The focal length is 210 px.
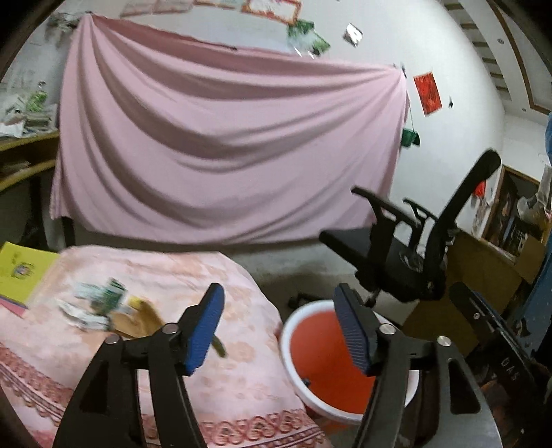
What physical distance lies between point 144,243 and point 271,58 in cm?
106.6

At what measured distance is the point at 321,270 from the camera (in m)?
1.450

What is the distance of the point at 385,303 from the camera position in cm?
122.4

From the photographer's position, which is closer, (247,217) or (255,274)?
(247,217)

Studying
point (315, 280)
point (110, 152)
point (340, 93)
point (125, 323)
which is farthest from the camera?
point (315, 280)

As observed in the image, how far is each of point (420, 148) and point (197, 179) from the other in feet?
4.940

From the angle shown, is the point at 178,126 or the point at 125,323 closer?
the point at 125,323

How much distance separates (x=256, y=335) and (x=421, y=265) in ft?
2.533

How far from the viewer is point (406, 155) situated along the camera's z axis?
3.908 ft

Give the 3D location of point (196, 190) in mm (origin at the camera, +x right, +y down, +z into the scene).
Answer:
(-359, -185, 881)

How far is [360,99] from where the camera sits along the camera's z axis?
36.98 inches

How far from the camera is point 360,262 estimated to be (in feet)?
2.087

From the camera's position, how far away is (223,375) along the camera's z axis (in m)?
0.188

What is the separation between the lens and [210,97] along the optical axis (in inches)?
29.64

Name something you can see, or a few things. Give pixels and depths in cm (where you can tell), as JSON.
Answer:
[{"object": "pink sheet", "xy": [224, 155], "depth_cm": 87.5}, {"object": "pink floral table cover", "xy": [193, 275], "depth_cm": 30.7}, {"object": "black office chair", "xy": [413, 255], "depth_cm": 80.2}, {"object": "yellow booklet", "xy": [21, 272]}]

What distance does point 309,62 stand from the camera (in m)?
0.775

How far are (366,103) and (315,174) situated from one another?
53.7 centimetres

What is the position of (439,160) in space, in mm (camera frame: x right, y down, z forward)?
(1374, -606, 1323)
